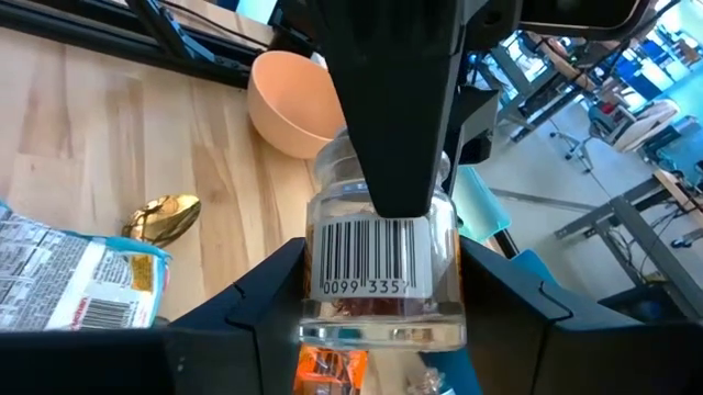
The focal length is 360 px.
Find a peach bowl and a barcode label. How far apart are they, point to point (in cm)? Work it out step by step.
Peach bowl: at (297, 89), depth ≈ 48.6 cm
Barcode label: at (371, 258), depth ≈ 7.8 cm
Gap across the image ≈ 17.4 cm
Depth gap = 48.6 − 7.8 = 40.8 cm
Straight-line distance = √(gap across the image² + depth gap²) = √(17.4² + 40.8²) = 44.4 cm
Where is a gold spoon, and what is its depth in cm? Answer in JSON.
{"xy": [159, 223], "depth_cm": 29.0}
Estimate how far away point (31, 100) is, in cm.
31.2
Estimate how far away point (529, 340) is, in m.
0.063
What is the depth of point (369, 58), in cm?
8.0
